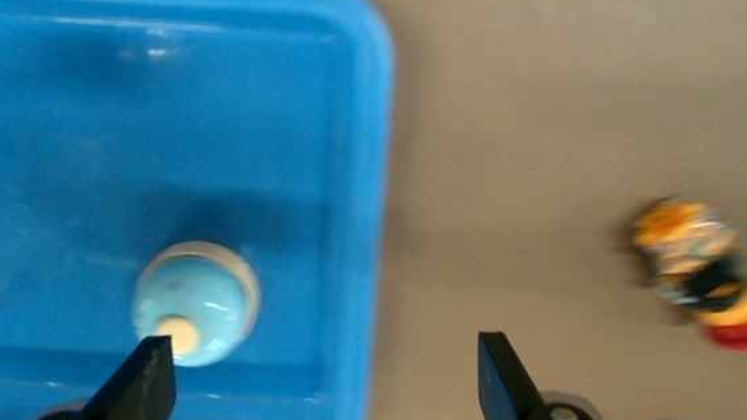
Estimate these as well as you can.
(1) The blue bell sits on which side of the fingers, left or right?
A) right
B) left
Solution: B
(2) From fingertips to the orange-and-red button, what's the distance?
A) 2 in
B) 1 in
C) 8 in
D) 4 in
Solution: C
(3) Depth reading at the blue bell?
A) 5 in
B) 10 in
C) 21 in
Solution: B
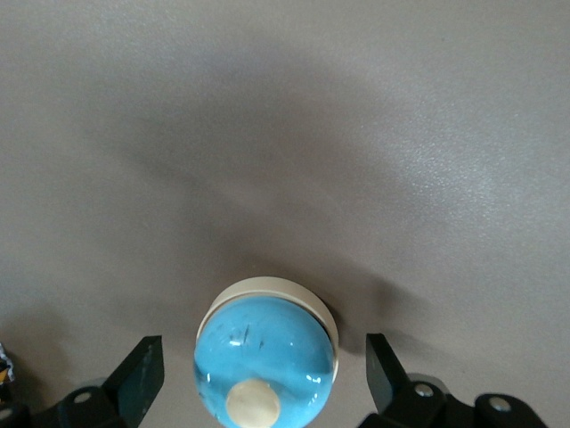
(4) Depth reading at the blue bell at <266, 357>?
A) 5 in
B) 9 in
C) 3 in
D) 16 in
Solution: A
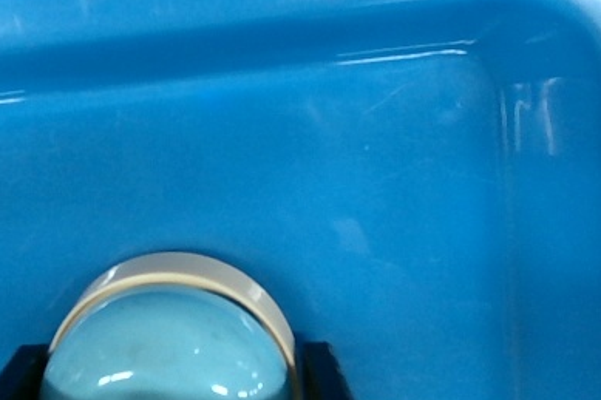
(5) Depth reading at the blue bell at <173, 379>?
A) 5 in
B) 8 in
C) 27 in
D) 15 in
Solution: A
